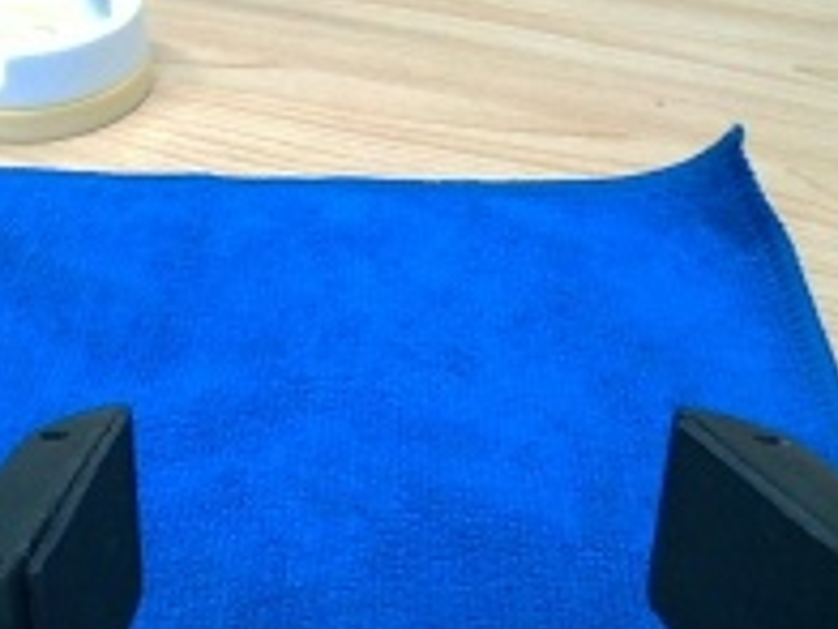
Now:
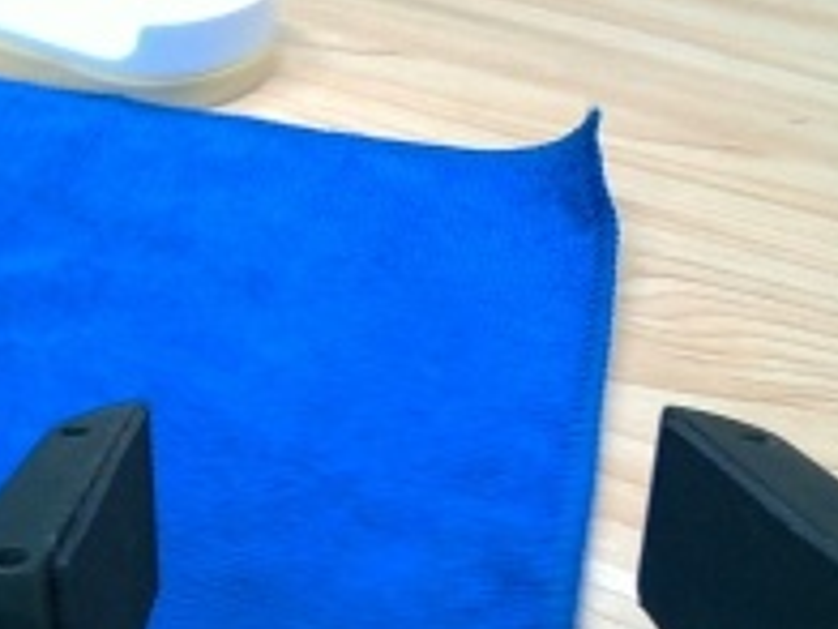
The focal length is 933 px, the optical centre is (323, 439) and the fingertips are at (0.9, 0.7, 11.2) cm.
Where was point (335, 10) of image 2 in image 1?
[212, 27]
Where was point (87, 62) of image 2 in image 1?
out of view
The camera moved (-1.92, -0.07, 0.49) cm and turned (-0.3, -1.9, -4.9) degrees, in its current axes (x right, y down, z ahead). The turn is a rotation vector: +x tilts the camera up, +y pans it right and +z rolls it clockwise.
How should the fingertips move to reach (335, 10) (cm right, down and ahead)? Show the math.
Same point in image 1: (212, 27)
Lens distortion: small
Corrected for the turn = (212, 27) rotated by (0.3, 1.9, 4.9) degrees = (279, 16)
Disparity in x = 279 - 335 = -56 px
Pixels from centre = 279 - 323 = -44 px
Depth = (focal length * move right - pixels from centre * move ahead) / disparity = (933 * (-1.92) - (-44) * 0.49) / (-56) = (-1791.36 - (-21.56)) / (-56) = -1769.8 / (-56) = 31.6 cm
Right of the camera = (x - centre x) * depth / focal length = (335 - 323) * 31.6 / 933 = 0.4 cm
Down from the camera = (y - centre y) * depth / focal length = (10 - 439) * 31.6 / 933 = -14.5 cm
From the fingertips = (right, down, depth) - fingertips = (0.4, -14.5, 31.6) - (0.9, 0.7, 11.2) = (-0.5, -15.2, 20.4) cm
Between the fingers? no
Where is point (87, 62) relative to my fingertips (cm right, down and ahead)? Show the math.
Same point in image 1: out of view, so can't triangulate
Estimated depth ≈ 25.9 cm
Right of the camera = (x - centre x) * depth / focal length = (87 - 323) * 25.9 / 933 = -6.6 cm
Down from the camera = (y - centre y) * depth / focal length = (62 - 439) * 25.9 / 933 = -10.5 cm
From the fingertips = (right, down, depth) - fingertips = (-6.6, -10.5, 25.9) - (0.9, 0.7, 11.2) = (-7.5, -11.2, 14.7) cm
Between the fingers? no
